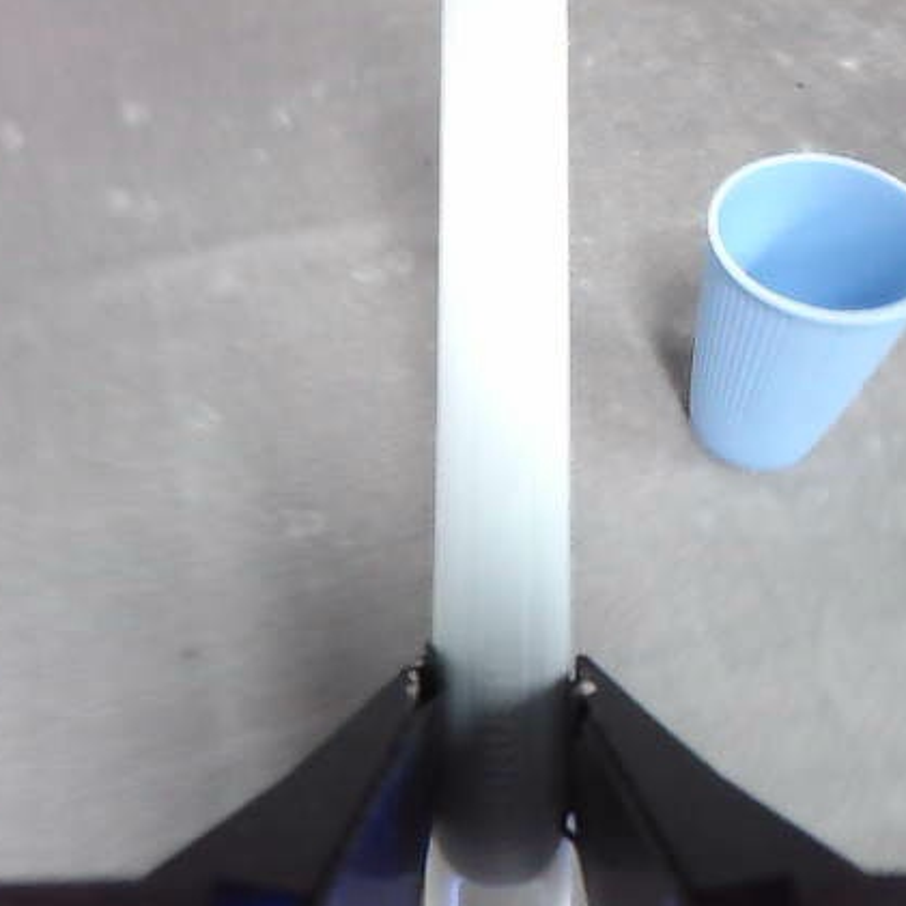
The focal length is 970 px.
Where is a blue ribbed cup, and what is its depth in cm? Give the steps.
Pixel: (825, 257)
Edges: (691, 410), (883, 172)
Apparent span = √((883 − 691)² + (410 − 172)²) = 306 px
Physical span ≈ 11.3 cm
Depth = focal length × physical span ÷ apparent span = 970 × 11.3 ÷ 306 = 35.8 cm
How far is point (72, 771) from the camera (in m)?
0.337
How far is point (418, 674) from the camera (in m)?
0.123
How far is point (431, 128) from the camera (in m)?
0.538
